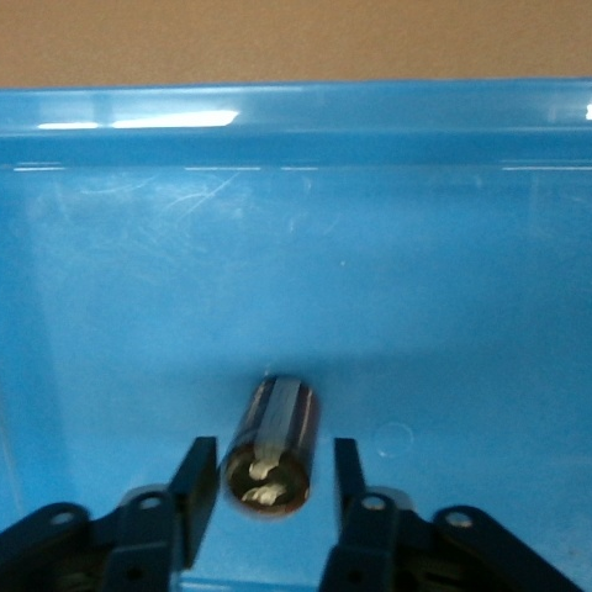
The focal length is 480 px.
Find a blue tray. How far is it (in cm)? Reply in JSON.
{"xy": [460, 284], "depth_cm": 17.5}
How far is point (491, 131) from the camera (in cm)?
13.2
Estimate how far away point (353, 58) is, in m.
0.157
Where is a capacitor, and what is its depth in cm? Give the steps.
Location: (271, 448)
Endpoints: (234, 440), (313, 450)
Size in the image = √((313 - 234)² + (450 - 440)²) = 80 px
Real size ≈ 2.6 cm
Depth = focal length × real size / size in the image = 480 × 2.6 / 80 = 15.6 cm
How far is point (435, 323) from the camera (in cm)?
18.0
